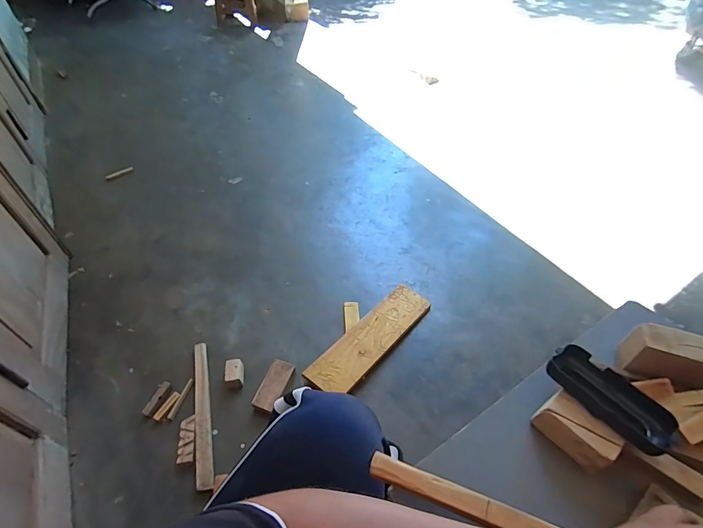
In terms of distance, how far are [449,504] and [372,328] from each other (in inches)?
28.31

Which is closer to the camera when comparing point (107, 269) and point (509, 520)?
point (509, 520)

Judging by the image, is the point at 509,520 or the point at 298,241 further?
the point at 298,241

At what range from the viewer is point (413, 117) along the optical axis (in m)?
2.142

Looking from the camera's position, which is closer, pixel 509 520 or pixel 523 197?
pixel 509 520

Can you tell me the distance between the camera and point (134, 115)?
1836 millimetres

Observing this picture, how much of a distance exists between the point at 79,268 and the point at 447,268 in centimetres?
119.7

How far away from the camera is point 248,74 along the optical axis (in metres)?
2.258

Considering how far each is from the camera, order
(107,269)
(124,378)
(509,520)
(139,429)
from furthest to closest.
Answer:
(107,269), (124,378), (139,429), (509,520)

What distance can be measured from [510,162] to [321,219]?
4.118ft

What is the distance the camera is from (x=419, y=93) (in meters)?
2.271

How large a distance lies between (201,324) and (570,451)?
3.138ft

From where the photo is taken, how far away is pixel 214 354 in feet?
3.268

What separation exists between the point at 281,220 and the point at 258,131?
668mm

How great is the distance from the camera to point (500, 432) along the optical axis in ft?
1.239

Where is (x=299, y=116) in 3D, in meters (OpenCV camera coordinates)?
(-0.267, -0.764, 1.956)

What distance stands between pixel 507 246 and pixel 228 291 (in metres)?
0.950

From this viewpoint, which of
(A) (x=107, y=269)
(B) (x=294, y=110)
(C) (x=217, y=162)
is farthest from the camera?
(B) (x=294, y=110)

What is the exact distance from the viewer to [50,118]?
183.1cm

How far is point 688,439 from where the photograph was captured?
1.109ft

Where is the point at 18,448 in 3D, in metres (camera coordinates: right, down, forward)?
(-0.618, 0.342, 0.702)

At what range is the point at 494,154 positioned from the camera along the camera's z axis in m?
2.089

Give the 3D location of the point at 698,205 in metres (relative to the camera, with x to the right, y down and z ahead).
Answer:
(1.583, -0.268, 1.721)
